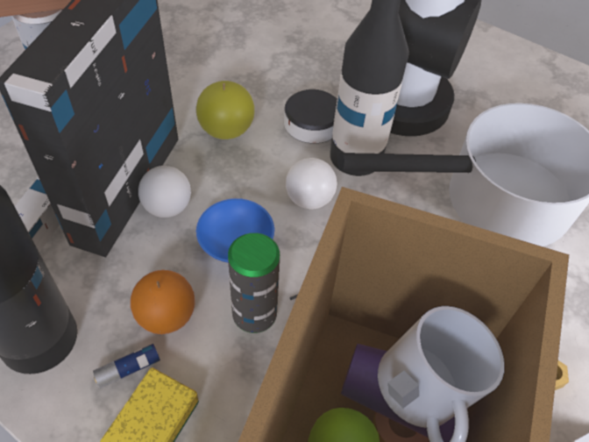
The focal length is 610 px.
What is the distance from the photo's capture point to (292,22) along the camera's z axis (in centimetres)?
105.1

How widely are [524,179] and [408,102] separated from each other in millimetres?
194

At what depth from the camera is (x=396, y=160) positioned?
0.720m

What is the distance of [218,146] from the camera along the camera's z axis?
0.871m

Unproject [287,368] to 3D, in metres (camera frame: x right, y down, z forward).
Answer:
(-0.006, 0.110, 0.451)

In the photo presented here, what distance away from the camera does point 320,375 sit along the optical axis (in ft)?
2.205

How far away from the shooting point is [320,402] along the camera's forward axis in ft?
2.148

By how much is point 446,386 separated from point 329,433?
5.44 inches

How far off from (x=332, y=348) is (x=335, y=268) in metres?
0.132

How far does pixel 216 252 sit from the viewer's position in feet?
2.482

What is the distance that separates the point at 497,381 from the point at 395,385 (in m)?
0.083

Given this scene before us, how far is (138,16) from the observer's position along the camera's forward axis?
657 mm

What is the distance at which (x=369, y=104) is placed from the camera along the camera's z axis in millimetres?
743

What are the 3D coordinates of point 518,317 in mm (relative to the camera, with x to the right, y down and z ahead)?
(206, 89, 569)

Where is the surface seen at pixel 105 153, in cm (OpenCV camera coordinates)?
(-21.2, -7.6, 67.3)

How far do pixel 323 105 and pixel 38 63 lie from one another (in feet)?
1.409

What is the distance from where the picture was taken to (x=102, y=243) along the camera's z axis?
72.9 centimetres

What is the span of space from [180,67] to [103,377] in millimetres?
530
